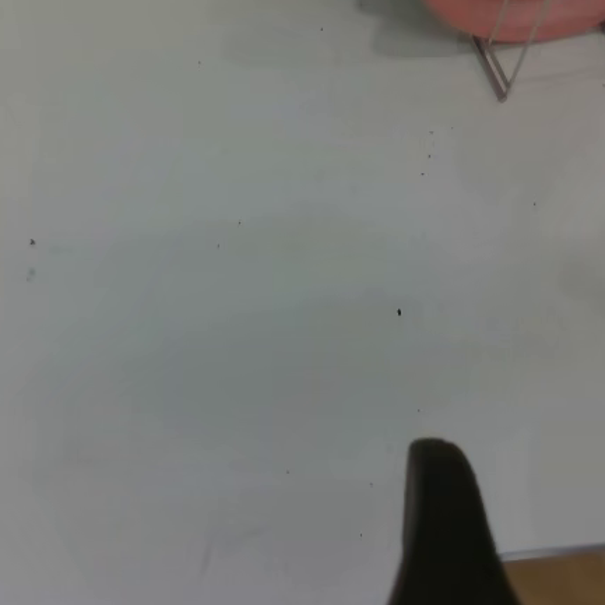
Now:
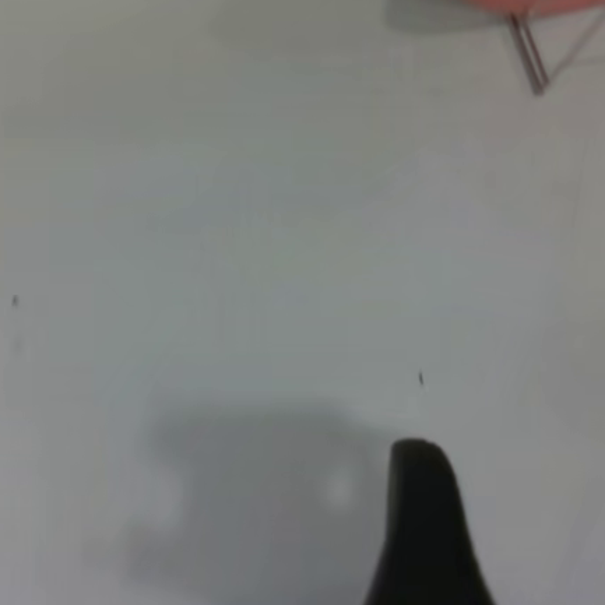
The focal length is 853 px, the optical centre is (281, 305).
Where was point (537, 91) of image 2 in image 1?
[501, 98]
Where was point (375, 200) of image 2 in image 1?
[359, 176]
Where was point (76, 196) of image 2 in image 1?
[95, 168]
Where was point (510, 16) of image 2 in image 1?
[476, 45]
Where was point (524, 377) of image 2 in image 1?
[498, 318]
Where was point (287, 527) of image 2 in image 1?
[268, 445]
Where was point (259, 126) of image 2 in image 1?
[259, 120]
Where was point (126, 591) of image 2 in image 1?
[104, 502]
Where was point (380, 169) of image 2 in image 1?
[365, 153]
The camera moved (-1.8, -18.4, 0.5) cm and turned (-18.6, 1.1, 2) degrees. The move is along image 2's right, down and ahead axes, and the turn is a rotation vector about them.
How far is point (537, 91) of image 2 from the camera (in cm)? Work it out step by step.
Match in image 1: (501, 98)
Lens distortion: small
Corrected for the turn = (501, 98) rotated by (18.6, -1.1, -2) degrees = (501, -240)
Shift in y = -240 - 91 = -331 px
Pixels from centre = -240 - 305 = -545 px
Depth = (focal length * move down - pixels from centre * move ahead) / shift = (853 * (-18.4) - (-545) * 0.5) / (-331) = (-15695.2 - (-272.5)) / (-331) = -15422.7 / (-331) = 46.6 cm
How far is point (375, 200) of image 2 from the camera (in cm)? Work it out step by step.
Match in image 1: (359, 176)
Lens distortion: small
Corrected for the turn = (359, 176) rotated by (18.6, -1.1, -2) degrees = (340, -136)
Shift in y = -136 - 200 = -336 px
Pixels from centre = -136 - 305 = -441 px
Depth = (focal length * move down - pixels from centre * move ahead) / shift = (853 * (-18.4) - (-441) * 0.5) / (-336) = (-15695.2 - (-220.5)) / (-336) = -15474.7 / (-336) = 46.1 cm
